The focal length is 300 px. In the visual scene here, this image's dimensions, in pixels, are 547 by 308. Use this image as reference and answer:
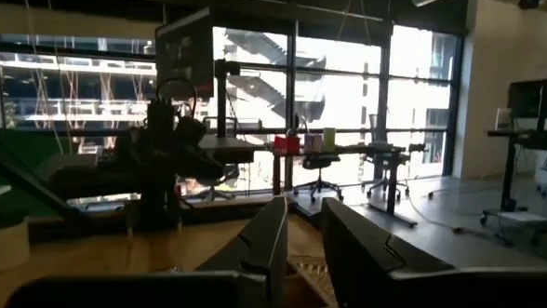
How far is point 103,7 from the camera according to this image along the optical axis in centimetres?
301.3

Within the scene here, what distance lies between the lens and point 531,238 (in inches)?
108.27

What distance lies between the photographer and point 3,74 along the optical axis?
2847 millimetres

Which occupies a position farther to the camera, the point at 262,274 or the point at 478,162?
the point at 478,162

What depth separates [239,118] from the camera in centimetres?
361.5

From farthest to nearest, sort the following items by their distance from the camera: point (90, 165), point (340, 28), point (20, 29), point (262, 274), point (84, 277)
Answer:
point (340, 28), point (20, 29), point (90, 165), point (262, 274), point (84, 277)

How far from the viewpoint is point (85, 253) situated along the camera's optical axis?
587 mm

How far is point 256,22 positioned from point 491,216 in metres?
3.416

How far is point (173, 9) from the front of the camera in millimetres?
3219

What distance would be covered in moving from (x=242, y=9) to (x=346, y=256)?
3.773m

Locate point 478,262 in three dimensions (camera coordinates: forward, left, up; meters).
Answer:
(2.297, -1.605, -0.852)

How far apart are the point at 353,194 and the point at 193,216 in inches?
131.44

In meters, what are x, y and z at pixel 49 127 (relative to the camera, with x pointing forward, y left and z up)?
(2.986, 2.188, 0.255)

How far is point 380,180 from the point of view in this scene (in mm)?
3975

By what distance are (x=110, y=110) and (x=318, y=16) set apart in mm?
2643

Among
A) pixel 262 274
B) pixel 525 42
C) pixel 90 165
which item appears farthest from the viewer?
pixel 525 42

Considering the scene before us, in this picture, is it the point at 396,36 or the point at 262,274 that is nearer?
the point at 262,274

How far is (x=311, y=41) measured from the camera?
3.800 metres

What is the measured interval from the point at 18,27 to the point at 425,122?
500.2 cm

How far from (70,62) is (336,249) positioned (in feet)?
11.989

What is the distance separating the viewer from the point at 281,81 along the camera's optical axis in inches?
146.81

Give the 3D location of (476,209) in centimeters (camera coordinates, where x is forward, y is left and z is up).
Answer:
(345.3, -238.2, -65.4)
